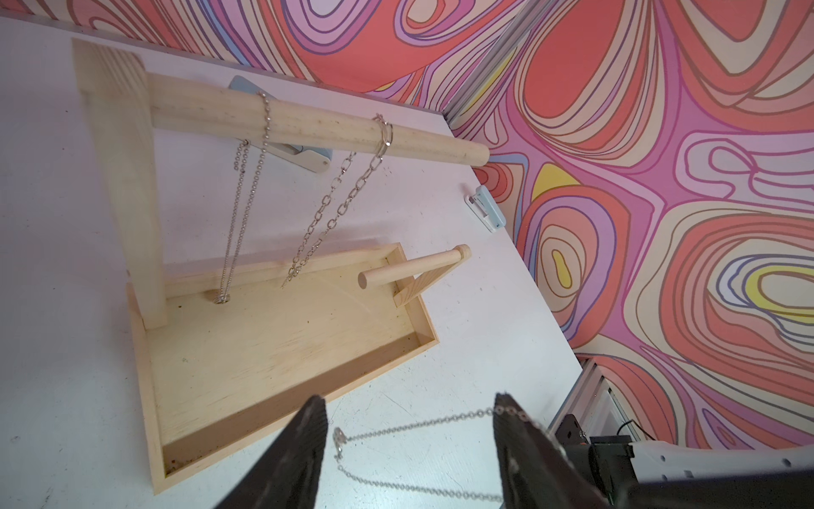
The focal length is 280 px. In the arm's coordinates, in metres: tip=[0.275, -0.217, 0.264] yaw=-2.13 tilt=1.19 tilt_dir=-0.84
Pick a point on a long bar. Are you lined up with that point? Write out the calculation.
Long bar: pixel (308, 128)
Spot straight below the gripper: (251, 449)
Error right in the picture ≈ -0.056 m, ignoring height (the point only appears right of the landing spot because of the viewpoint)
Error up in the picture ≈ 0.109 m
Picture right, in the arm's axes = (cos(yaw), sin(yaw)) = (cos(-2.13), sin(-2.13)) = (-0.531, -0.848)
Picture up, in the arm's axes = (-sin(yaw), cos(yaw)) = (0.848, -0.531)
Move = error right * picture right + error up * picture up = -0.056 * (-0.531, -0.848) + 0.109 * (0.848, -0.531) = (0.122, -0.010) m
New position = tip + move = (0.275, -0.217) + (0.122, -0.010) = (0.397, -0.227) m
Length of the move = sqrt(0.122^2 + (-0.010)^2) = 0.122 m
Lined up (within 0.02 m)? 0.122 >= 0.02, so no
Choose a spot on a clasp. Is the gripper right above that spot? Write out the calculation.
Clasp: pixel (338, 437)
Spot straight below the gripper: (251, 449)
Error right in the picture ≈ 0.081 m
Error up in the picture ≈ 0.012 m
Picture right, in the arm's axes = (cos(yaw), sin(yaw)) = (cos(-2.13), sin(-2.13)) = (-0.531, -0.848)
Picture up, in the arm's axes = (-sin(yaw), cos(yaw)) = (0.848, -0.531)
Move = error right * picture right + error up * picture up = 0.081 * (-0.531, -0.848) + 0.012 * (0.848, -0.531) = (-0.033, -0.075) m
New position = tip + move = (0.275, -0.217) + (-0.033, -0.075) = (0.242, -0.292) m
Length of the move = sqrt((-0.033)^2 + (-0.075)^2) = 0.082 m
Lined up (within 0.02 m)? 0.082 >= 0.02, so no
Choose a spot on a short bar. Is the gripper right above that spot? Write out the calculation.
Short bar: pixel (409, 268)
Spot straight below the gripper: (251, 449)
Error right in the picture ≈ 0.072 m
Error up in the picture ≈ 0.131 m
Picture right, in the arm's axes = (cos(yaw), sin(yaw)) = (cos(-2.13), sin(-2.13)) = (-0.531, -0.848)
Picture up, in the arm's axes = (-sin(yaw), cos(yaw)) = (0.848, -0.531)
Move = error right * picture right + error up * picture up = 0.072 * (-0.531, -0.848) + 0.131 * (0.848, -0.531) = (0.073, -0.131) m
New position = tip + move = (0.275, -0.217) + (0.073, -0.131) = (0.348, -0.348) m
Length of the move = sqrt(0.073^2 + (-0.131)^2) = 0.150 m
Lined up (within 0.02 m)? 0.150 >= 0.02, so no
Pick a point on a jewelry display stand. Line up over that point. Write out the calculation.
Jewelry display stand: pixel (132, 185)
Spot straight below the gripper: (251, 449)
Error right in the picture ≈ -0.109 m
Error up in the picture ≈ 0.074 m
Picture right, in the arm's axes = (cos(yaw), sin(yaw)) = (cos(-2.13), sin(-2.13)) = (-0.531, -0.848)
Picture up, in the arm's axes = (-sin(yaw), cos(yaw)) = (0.848, -0.531)
Move = error right * picture right + error up * picture up = -0.109 * (-0.531, -0.848) + 0.074 * (0.848, -0.531) = (0.121, 0.053) m
New position = tip + move = (0.275, -0.217) + (0.121, 0.053) = (0.396, -0.164) m
Length of the move = sqrt(0.121^2 + 0.053^2) = 0.132 m
Lined up before moving (within 0.02 m)? 0.132 >= 0.02, so no
